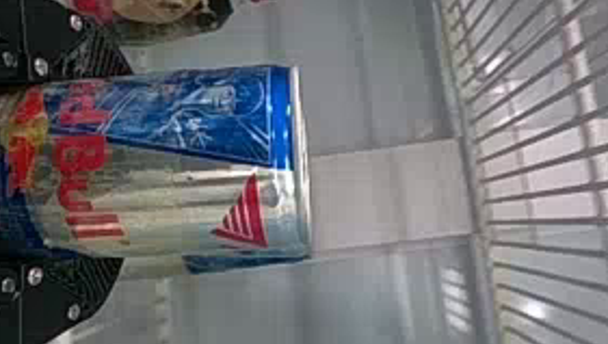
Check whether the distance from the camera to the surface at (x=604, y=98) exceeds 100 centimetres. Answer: No.
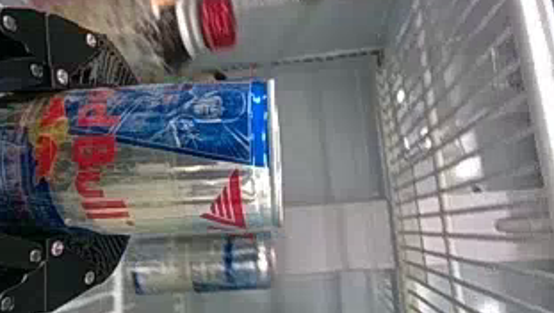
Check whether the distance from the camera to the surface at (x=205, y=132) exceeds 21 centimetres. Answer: No.
